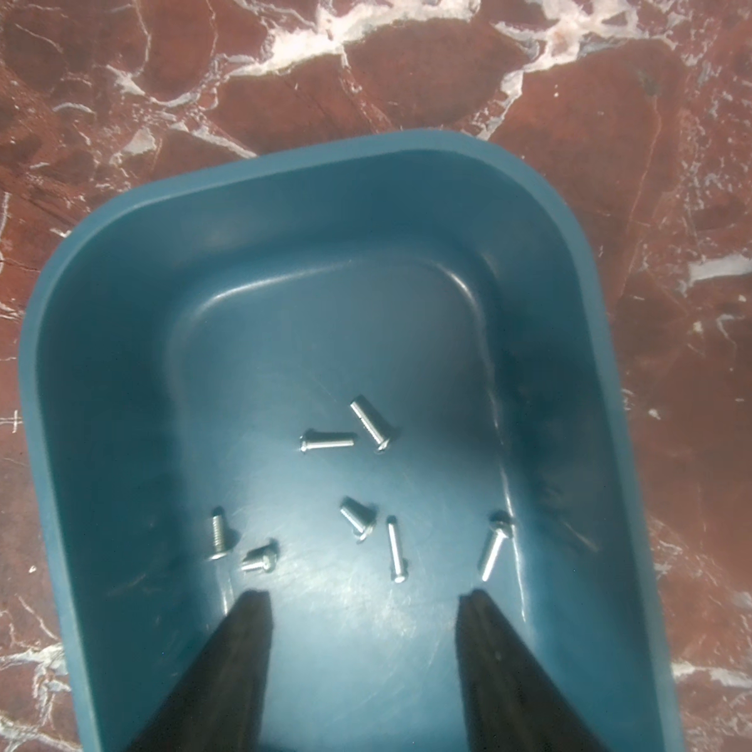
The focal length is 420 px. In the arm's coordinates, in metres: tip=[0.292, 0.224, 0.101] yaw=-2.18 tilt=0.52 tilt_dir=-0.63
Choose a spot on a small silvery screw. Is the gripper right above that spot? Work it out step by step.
Small silvery screw: at (391, 521)
Going straight down, the gripper lands at: (362, 508)
Gap right in the picture ~ 0.013 m
Gap up in the picture ~ -0.004 m
Picture right, in the arm's axes = (cos(yaw), sin(yaw)) = (cos(-2.18), sin(-2.18)) = (-0.572, -0.820)
Picture up, in the arm's axes = (-sin(yaw), cos(yaw)) = (0.820, -0.572)
Move = gap right * picture right + gap up * picture up = 0.013 * (-0.572, -0.820) + (-0.004) * (0.820, -0.572) = (-0.011, -0.008) m
New position = tip + move = (0.292, 0.224) + (-0.011, -0.008) = (0.281, 0.216) m
Distance to move = sqrt((-0.011)**2 + (-0.008)**2) = 0.014 m
Lined up (within 0.02 m)? 0.014 < 0.02, so yes
